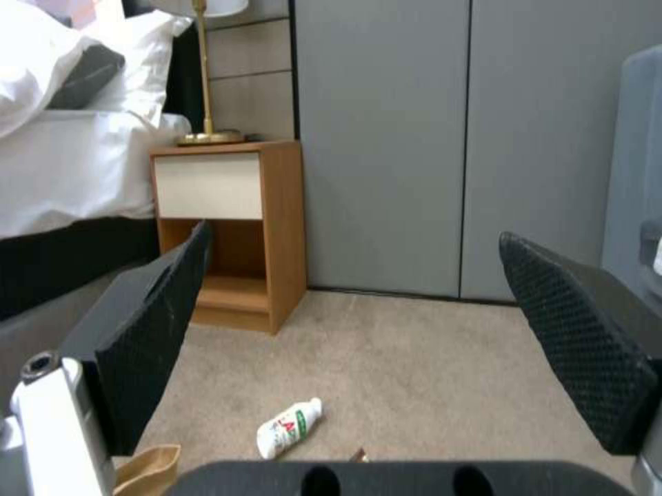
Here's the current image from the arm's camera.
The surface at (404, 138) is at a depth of 1092 mm.
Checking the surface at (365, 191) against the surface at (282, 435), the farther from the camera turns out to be the surface at (365, 191).
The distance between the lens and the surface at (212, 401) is 768 mm.
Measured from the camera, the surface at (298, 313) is 1132 mm away.
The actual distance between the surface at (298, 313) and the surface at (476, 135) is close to 707 mm.
